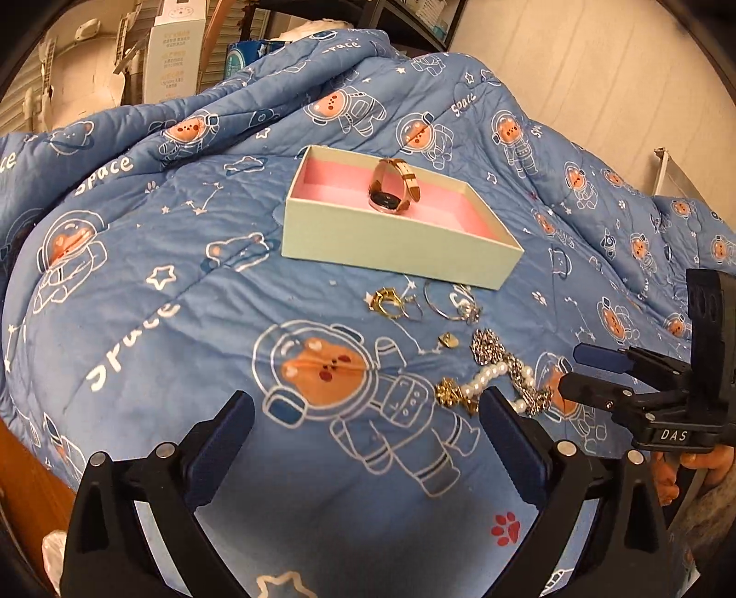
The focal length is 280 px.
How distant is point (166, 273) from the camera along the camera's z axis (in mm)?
156

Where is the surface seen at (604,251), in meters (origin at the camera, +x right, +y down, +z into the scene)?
(0.511, -0.125, 0.438)

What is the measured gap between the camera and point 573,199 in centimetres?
43.0

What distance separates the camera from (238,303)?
0.525ft

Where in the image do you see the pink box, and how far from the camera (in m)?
(396,249), 0.207 m

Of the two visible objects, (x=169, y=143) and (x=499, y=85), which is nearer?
(x=169, y=143)

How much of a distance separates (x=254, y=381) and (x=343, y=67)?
469 millimetres

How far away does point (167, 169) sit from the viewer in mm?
239

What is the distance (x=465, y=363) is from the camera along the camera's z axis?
0.593 ft

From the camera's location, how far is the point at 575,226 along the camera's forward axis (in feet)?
1.498

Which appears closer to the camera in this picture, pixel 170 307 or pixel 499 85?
pixel 170 307

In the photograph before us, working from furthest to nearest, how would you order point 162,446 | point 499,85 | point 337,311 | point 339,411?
1. point 499,85
2. point 337,311
3. point 339,411
4. point 162,446

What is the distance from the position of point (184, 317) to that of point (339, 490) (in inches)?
4.92

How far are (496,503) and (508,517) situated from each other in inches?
0.51

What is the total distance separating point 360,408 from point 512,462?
8.0 cm

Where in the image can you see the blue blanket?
(138, 285)

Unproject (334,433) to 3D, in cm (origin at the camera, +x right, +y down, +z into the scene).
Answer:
(-1.5, 5.8, 12.3)

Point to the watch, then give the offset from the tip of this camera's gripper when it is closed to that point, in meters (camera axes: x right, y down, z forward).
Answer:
(391, 189), offset (0.029, -0.179, 0.185)

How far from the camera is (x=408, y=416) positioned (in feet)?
0.462

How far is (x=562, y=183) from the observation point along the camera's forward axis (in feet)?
1.398
